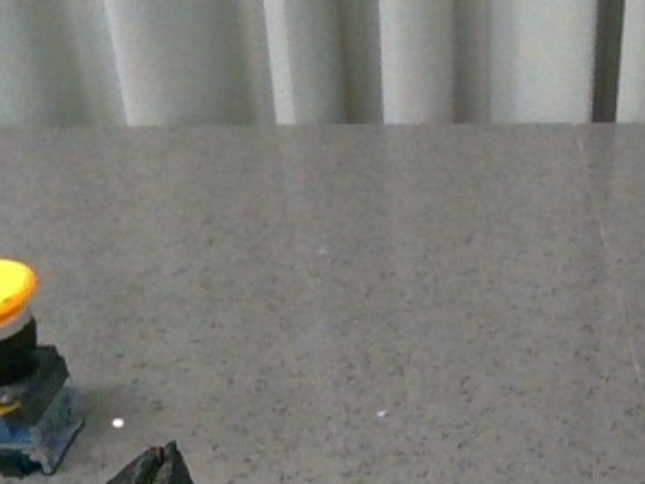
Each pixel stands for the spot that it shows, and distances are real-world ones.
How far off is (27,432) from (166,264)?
16.8 centimetres

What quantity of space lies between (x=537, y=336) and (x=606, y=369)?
3.9cm

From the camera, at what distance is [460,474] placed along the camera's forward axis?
0.323m

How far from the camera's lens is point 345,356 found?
1.306 feet

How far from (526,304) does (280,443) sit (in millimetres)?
148

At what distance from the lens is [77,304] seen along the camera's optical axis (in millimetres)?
460

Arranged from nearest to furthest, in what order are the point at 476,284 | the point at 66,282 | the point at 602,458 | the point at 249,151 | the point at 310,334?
the point at 602,458 → the point at 310,334 → the point at 476,284 → the point at 66,282 → the point at 249,151

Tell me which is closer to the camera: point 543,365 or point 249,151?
point 543,365

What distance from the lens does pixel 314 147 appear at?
2.049 feet

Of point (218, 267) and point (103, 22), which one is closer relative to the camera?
point (218, 267)

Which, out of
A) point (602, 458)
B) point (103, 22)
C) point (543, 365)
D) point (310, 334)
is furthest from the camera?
point (103, 22)

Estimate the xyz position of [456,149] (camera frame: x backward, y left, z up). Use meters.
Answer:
(-0.604, -0.094, 0.065)

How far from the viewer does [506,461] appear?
0.326m

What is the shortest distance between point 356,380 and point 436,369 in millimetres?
36

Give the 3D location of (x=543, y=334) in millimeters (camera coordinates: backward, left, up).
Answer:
(-399, -104, -44)

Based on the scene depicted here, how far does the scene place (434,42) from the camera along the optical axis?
25.61 inches

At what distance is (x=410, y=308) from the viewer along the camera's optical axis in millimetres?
429

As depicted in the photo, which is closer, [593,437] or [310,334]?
[593,437]

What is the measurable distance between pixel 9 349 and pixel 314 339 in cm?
13.8

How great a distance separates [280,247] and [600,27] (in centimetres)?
32.2

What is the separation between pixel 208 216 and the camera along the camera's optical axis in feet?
1.766

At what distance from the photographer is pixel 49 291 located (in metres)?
0.475

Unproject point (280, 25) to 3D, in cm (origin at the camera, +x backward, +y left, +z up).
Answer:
(-65.5, 2.9, 16.0)
